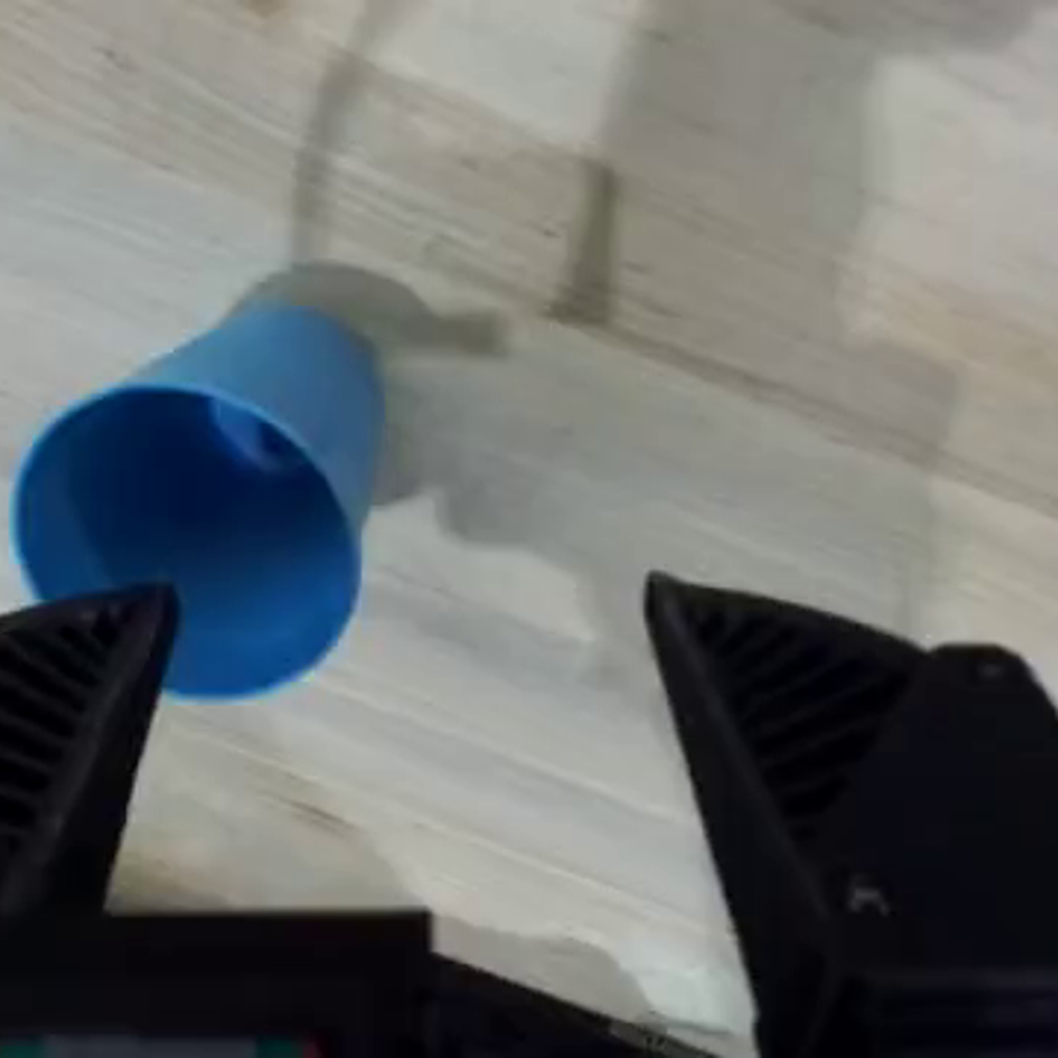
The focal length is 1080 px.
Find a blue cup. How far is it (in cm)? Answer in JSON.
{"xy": [192, 486], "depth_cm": 30.8}
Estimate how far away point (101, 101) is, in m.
0.29
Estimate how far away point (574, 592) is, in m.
0.33
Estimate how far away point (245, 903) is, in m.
0.41
